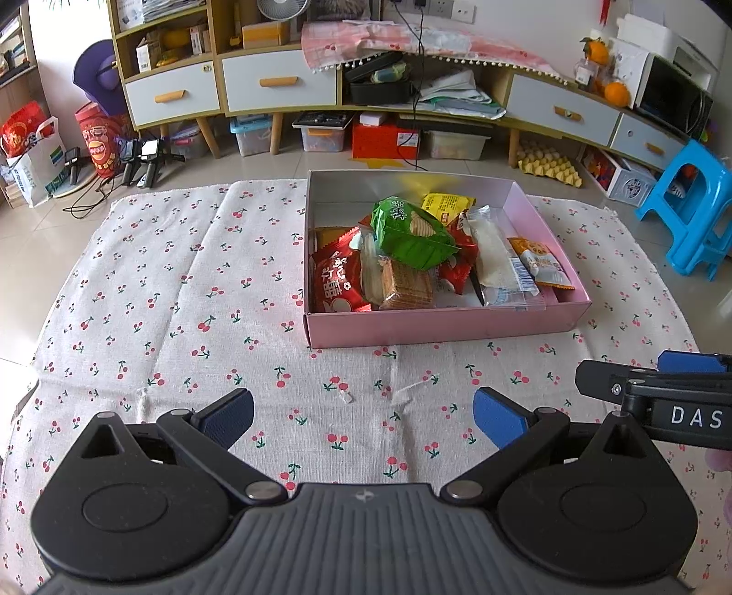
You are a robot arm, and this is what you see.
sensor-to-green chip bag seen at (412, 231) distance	22.9 centimetres.
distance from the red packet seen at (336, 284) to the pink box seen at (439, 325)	8.5 centimetres.
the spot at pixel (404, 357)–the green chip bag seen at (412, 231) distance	9.7 centimetres.
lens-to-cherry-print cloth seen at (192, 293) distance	29.5 centimetres.
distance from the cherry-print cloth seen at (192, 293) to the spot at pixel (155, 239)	12.2 centimetres.
